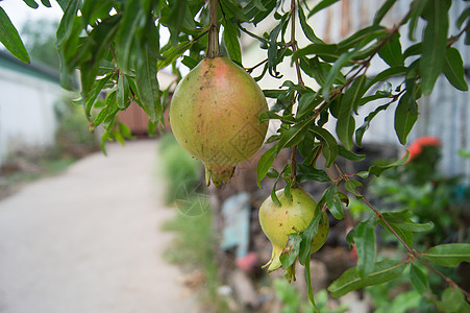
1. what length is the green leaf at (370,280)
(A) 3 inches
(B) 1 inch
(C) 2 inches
A
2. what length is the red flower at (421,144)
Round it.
3 inches.
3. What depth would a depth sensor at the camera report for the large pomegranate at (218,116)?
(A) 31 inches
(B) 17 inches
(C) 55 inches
B
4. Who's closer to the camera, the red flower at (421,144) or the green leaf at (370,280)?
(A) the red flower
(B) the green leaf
B
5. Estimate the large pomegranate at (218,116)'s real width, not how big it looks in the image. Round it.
3 inches.
